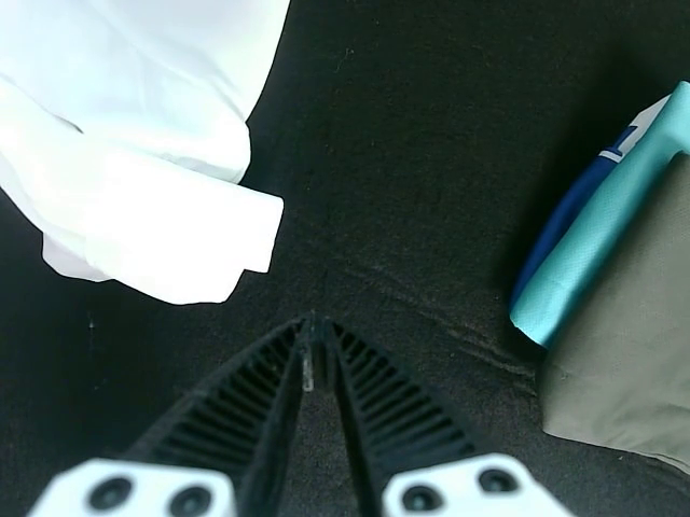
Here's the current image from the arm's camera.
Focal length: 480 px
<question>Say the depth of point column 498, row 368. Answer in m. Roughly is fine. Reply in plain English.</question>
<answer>The range from the camera to point column 498, row 368 is 0.29 m.</answer>
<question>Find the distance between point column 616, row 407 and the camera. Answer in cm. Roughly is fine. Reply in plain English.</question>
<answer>Seen from the camera, point column 616, row 407 lies at a depth of 25 cm.</answer>
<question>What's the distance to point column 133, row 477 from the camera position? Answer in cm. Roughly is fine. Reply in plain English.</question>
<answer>The camera sees point column 133, row 477 at a depth of 7 cm.</answer>
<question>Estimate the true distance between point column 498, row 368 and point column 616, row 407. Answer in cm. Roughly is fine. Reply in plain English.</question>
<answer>In the real scene, point column 498, row 368 and point column 616, row 407 are separated by 6 cm, point to point.</answer>
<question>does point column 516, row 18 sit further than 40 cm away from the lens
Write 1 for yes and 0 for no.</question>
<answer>0</answer>
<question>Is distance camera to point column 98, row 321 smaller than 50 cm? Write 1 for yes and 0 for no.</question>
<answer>1</answer>
